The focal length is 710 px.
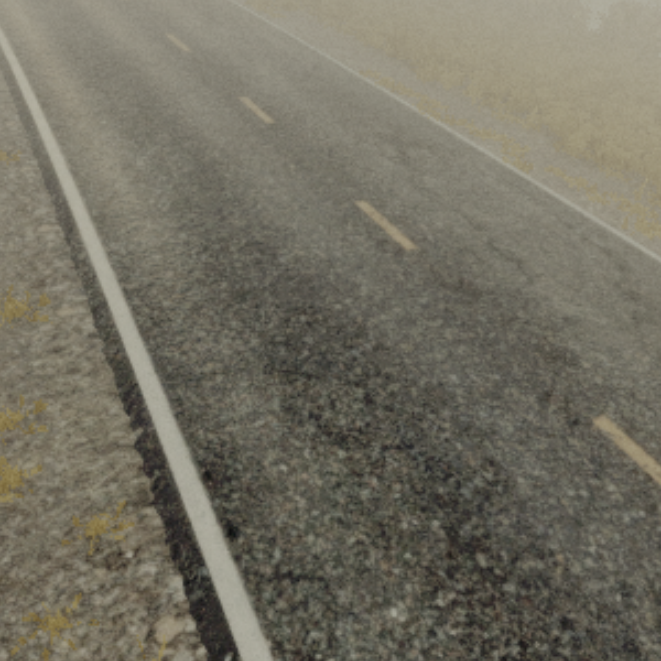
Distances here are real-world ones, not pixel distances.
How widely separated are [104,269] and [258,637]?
4874 millimetres

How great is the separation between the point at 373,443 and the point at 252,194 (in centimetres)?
506

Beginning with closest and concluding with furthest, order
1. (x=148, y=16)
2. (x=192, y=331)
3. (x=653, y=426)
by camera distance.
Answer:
(x=653, y=426) < (x=192, y=331) < (x=148, y=16)

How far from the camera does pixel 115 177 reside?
10456 mm

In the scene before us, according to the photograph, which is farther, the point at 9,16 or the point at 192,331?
the point at 9,16

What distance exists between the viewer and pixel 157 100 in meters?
13.2

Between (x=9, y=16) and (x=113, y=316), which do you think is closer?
(x=113, y=316)

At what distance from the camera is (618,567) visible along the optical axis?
5.40 meters

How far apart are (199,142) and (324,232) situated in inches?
141

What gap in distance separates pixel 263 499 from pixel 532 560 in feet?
6.90

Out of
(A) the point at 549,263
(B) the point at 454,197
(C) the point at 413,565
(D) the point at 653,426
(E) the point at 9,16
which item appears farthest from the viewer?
(E) the point at 9,16

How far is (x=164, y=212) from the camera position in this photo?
31.6 ft

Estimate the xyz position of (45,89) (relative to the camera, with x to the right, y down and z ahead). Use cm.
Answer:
(-527, -458, 1341)

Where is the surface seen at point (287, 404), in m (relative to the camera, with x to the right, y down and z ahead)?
(-0.36, 0.62, 6.73)

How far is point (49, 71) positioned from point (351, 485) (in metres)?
12.0

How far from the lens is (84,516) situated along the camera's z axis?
19.5 feet

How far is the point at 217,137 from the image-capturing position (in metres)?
11.9

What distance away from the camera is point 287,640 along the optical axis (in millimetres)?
4999

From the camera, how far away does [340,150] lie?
469 inches

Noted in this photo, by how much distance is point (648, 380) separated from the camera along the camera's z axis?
7268mm

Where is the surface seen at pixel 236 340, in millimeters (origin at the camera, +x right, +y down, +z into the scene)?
(-917, 46, 7470)

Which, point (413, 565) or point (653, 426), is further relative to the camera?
point (653, 426)

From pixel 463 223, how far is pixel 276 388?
445cm
